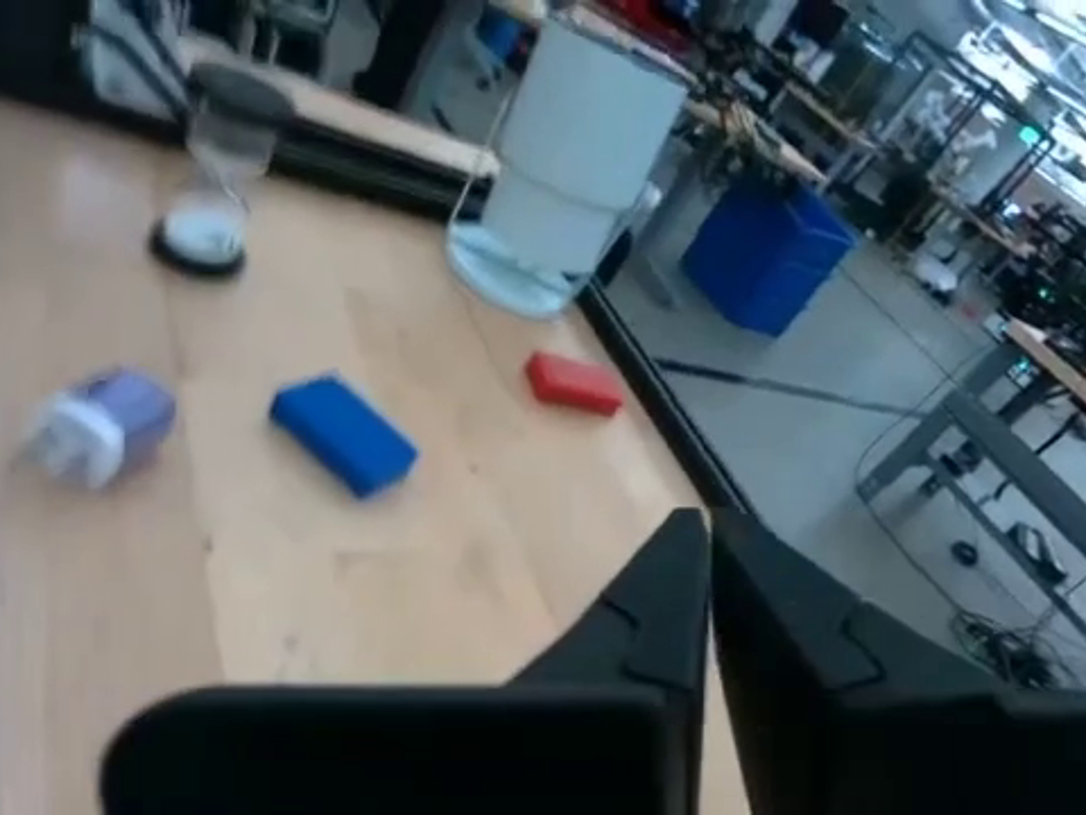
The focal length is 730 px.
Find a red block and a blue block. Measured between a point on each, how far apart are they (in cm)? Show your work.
Red block: pixel (573, 383), depth ≈ 48.1 cm
Blue block: pixel (322, 410), depth ≈ 33.8 cm
Gap across the image ≈ 10.6 cm
Depth gap = 48.1 − 33.8 = 14.3 cm
Straight-line distance = √(gap across the image² + depth gap²) = √(10.6² + 14.3²) = 17.8 cm
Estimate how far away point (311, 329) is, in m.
0.401
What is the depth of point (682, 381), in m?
2.572
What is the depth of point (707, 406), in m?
2.556
